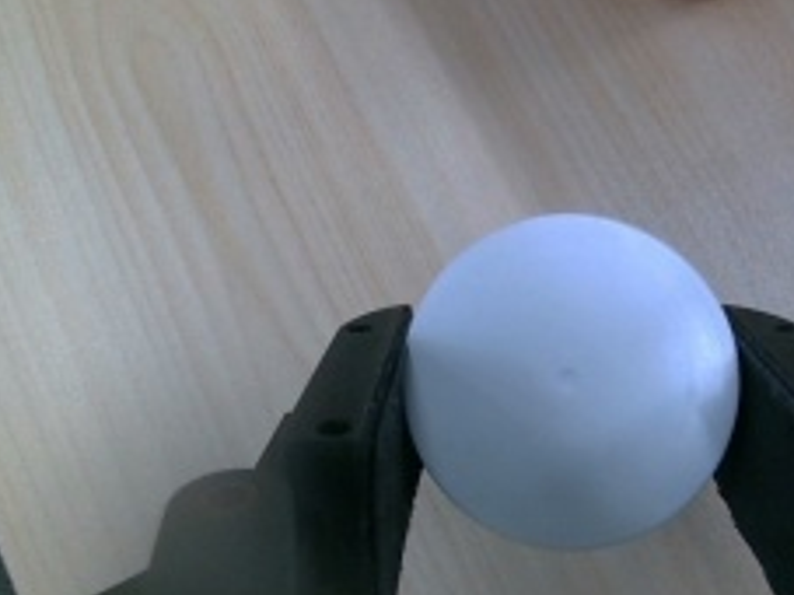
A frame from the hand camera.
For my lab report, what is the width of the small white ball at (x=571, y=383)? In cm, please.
Somewhere near 3.9 cm.

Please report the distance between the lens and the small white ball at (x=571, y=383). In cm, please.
The depth is 8.7 cm.

